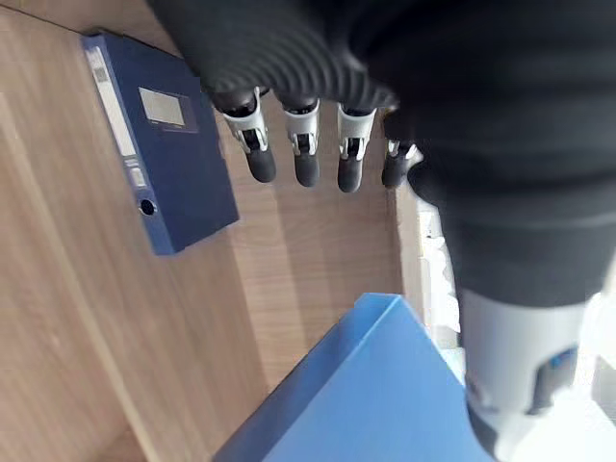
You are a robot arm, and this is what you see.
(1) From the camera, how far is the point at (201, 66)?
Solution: 0.085 m.
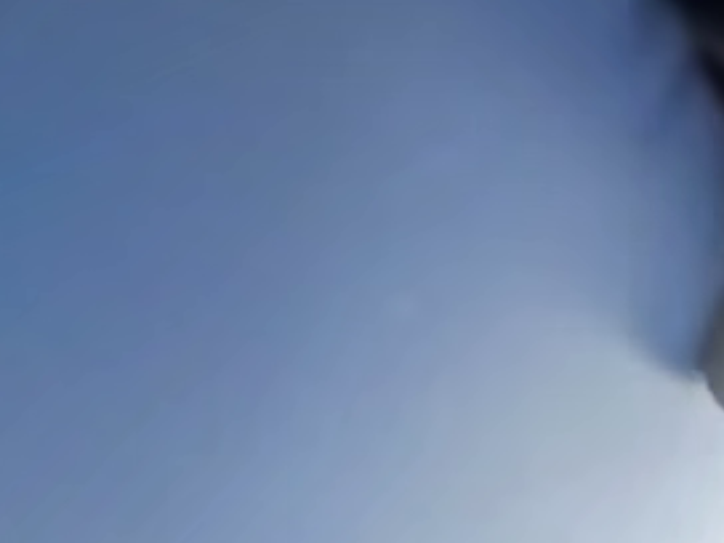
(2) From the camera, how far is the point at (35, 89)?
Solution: 0.073 m.
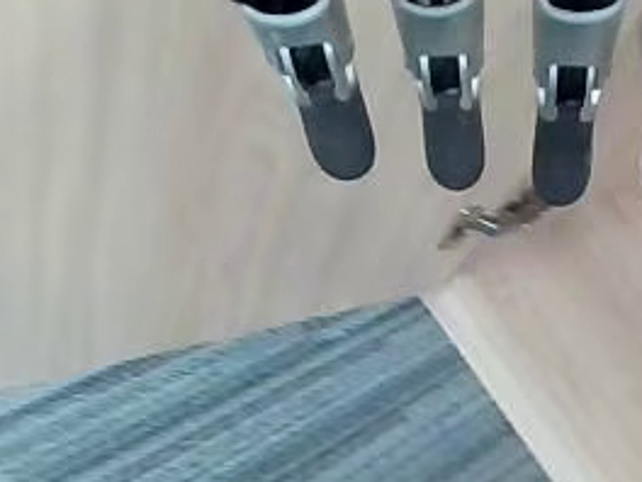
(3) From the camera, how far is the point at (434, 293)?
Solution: 0.658 m.
